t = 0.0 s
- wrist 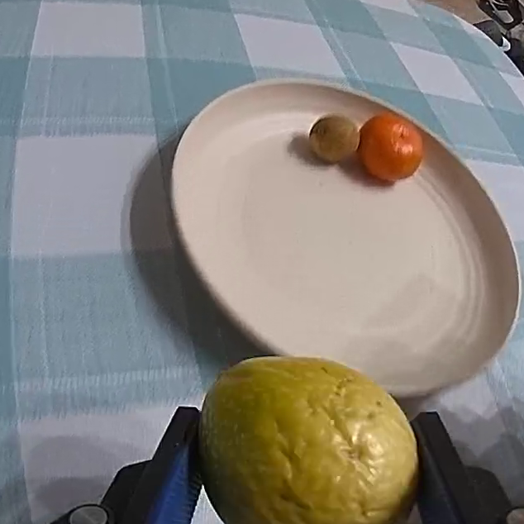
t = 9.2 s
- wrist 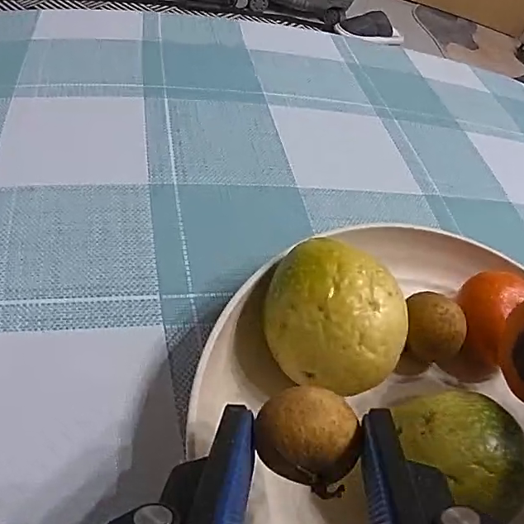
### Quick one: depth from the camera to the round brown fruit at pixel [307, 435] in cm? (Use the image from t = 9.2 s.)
11.4

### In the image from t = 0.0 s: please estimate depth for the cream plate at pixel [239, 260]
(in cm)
26.0

